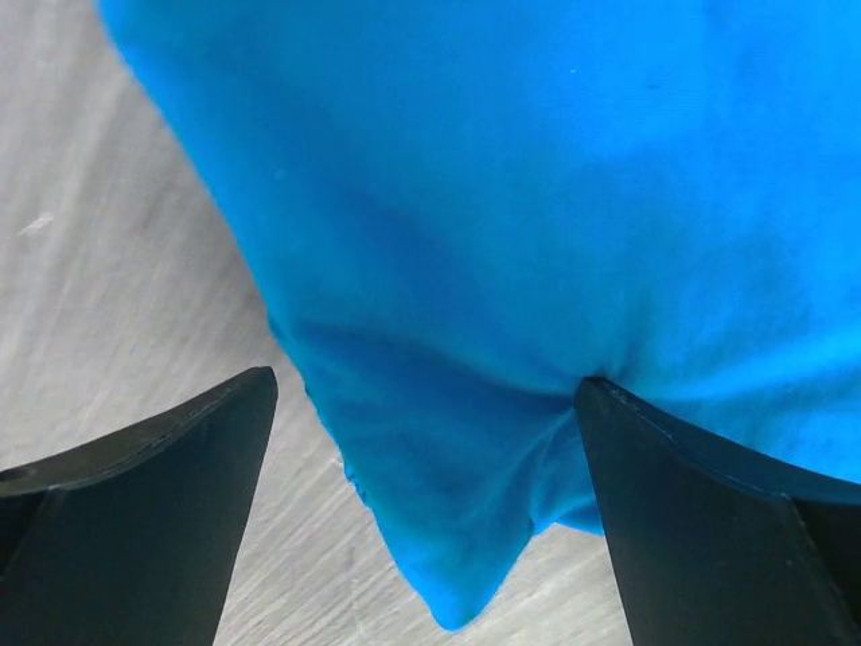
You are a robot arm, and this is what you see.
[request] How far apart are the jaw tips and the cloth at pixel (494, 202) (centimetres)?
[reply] 5.6
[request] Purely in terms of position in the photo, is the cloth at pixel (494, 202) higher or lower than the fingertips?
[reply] higher
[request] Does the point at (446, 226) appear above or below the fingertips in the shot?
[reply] above
